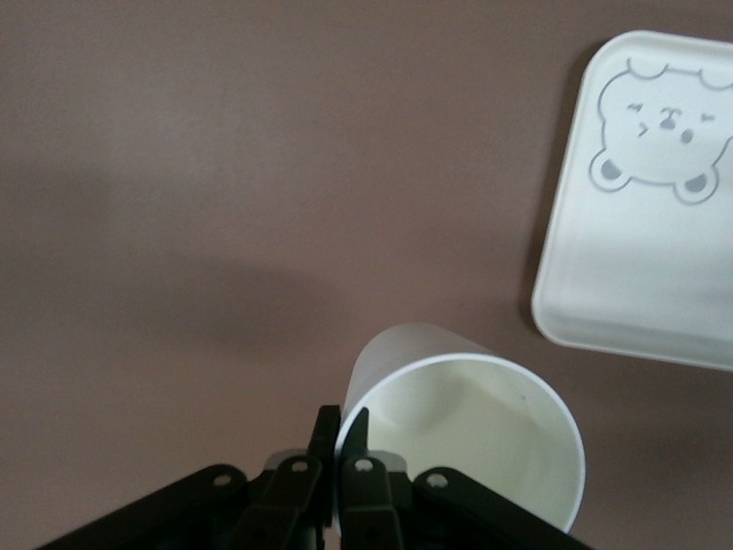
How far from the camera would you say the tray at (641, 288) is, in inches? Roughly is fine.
About 13 in
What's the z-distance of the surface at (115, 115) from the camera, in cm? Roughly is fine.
About 33 cm
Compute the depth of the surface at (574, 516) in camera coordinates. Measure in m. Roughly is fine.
About 0.14 m
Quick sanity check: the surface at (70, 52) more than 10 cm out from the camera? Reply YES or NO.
YES
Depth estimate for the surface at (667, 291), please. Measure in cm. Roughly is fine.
About 33 cm
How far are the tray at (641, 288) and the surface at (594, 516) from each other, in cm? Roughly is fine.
About 20 cm
